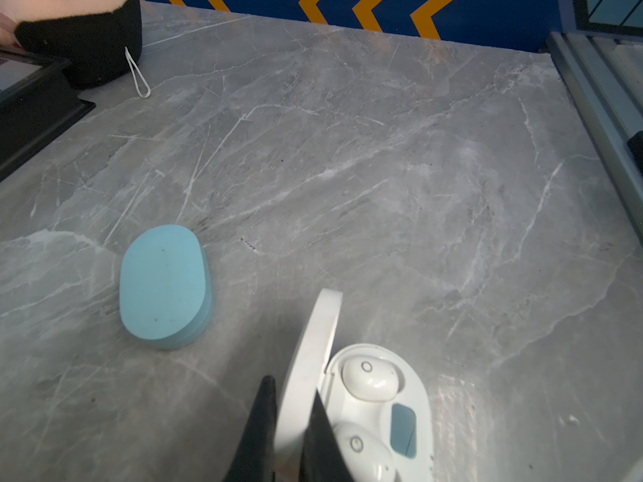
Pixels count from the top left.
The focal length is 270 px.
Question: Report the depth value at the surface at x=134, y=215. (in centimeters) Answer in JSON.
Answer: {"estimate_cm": 16.9}

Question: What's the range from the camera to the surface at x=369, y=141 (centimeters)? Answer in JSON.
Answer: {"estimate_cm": 23.4}

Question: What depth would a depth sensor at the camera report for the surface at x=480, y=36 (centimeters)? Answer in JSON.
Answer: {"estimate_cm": 39.8}

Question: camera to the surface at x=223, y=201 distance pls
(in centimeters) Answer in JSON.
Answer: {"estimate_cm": 18.4}

